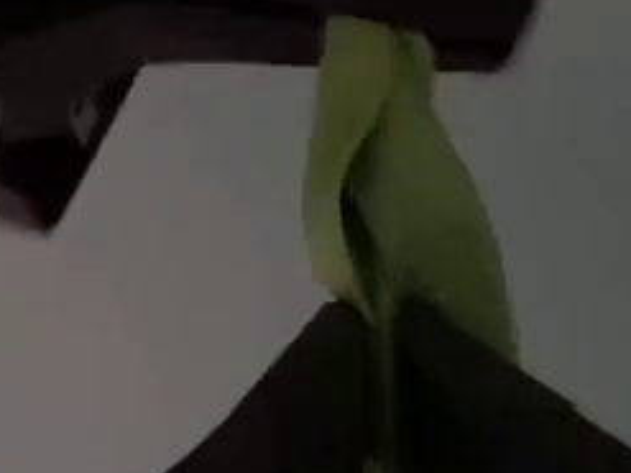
> checking depth order, point <346, 361> or point <609, 126> nearer the camera?
A. point <609, 126> B. point <346, 361>
B
> Has point <149, 208> got more than 0.1 metres of space between it and the camera?
A. Yes B. No
A
> Need depth of point <394, 193> from the camera.
A. 0.105 metres B. 0.198 metres
A
> Let me check the distance from point <95, 423> to point <609, 126>.
A. 0.665 metres B. 0.151 metres C. 0.247 metres D. 0.405 metres
C
> What's the distance to point <95, 423> from the camera position?
A. 0.709 metres B. 0.366 metres
B
